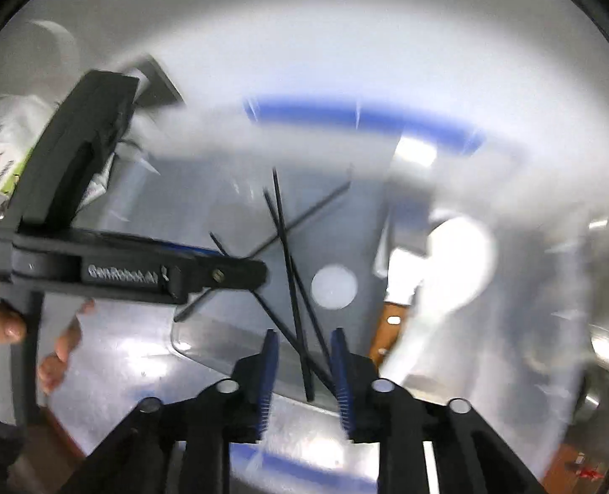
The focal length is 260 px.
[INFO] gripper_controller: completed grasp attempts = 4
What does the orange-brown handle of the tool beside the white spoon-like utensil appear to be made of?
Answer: The handle appears to be made of wood.
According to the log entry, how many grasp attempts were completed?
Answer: The log entry records 4 completed grasp attempts.
Does the thin black chopsticks located at (292, 283) lie beyond 37 cm of the camera?
Answer: No
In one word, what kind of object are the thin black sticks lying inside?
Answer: Container
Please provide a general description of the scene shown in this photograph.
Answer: The photograph looks down into a translucent container holding several thin black sticks, a white spoon-like utensil and a tool with an orange-brown handle. Black gripper jaws extend into view from the bottom, and another black device with lettering on it reaches in from the left. Part of a person's hand is visible at the left edge.
Is the gap between the camera and the point at (201, 117) smaller than 18 cm?
Answer: No
i need the depth for the spot located at (135, 358)
Answer: 25.9 cm or so.
What's the distance to the point at (423, 411) from the camera position?
Answer: It's 6.1 cm away.
